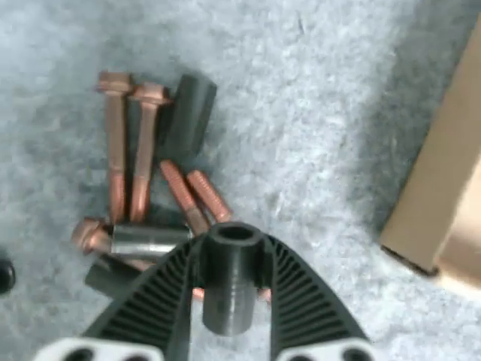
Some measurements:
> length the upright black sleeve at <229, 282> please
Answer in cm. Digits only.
4.0
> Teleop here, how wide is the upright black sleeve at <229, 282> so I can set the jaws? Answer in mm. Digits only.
23
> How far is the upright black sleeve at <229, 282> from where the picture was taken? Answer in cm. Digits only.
11.5
